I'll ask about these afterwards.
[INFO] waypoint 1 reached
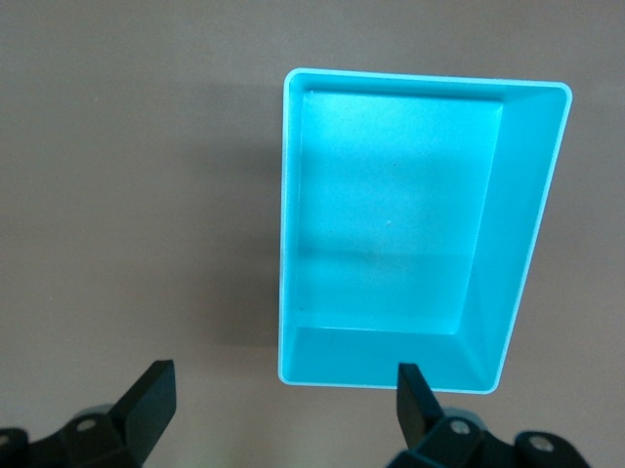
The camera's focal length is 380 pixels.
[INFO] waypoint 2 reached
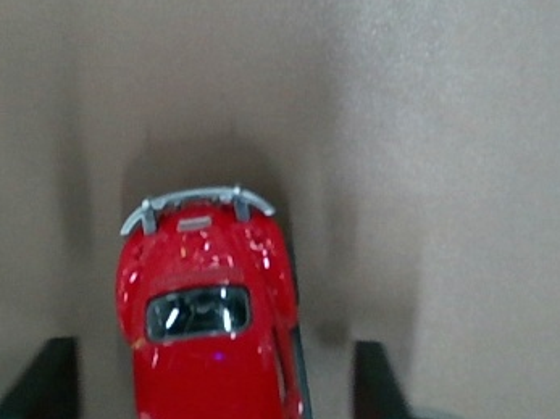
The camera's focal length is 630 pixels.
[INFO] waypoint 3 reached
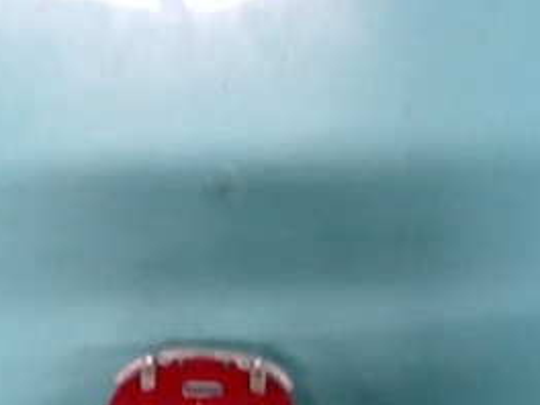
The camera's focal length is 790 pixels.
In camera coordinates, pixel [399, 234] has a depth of 190 mm.
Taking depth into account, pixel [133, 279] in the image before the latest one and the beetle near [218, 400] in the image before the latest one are 33 mm apart.
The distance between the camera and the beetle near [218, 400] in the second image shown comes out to 142 mm.
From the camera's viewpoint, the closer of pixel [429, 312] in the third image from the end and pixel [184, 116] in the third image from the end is pixel [184, 116] in the third image from the end.
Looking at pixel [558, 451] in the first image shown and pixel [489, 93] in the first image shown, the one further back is pixel [489, 93] in the first image shown.
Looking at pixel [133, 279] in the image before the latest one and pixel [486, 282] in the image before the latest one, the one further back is pixel [486, 282] in the image before the latest one.
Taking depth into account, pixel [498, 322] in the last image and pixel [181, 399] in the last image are 81 mm apart.
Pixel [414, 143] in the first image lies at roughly 426 mm from the camera.
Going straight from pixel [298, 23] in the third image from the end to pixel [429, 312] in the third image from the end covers 378 mm.
